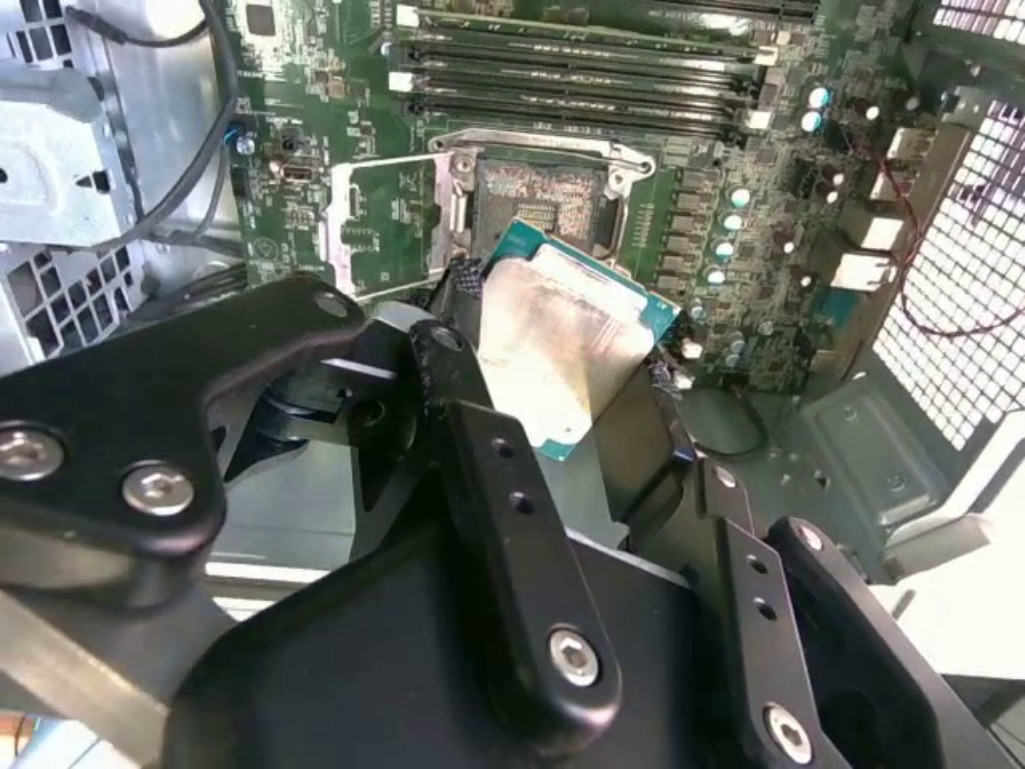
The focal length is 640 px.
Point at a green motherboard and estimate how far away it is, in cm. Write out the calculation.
Position in the image: (670, 136)
Edge pixels: (237, 195), (886, 195)
Apparent span = 886 - 237 = 649 px
Actual span ~ 29.5 cm
Depth = focal length * actual span / apparent span = 640 * 29.5 / 649 = 29.1 cm
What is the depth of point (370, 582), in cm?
6.7
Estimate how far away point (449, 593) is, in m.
0.070
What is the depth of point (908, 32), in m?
0.255
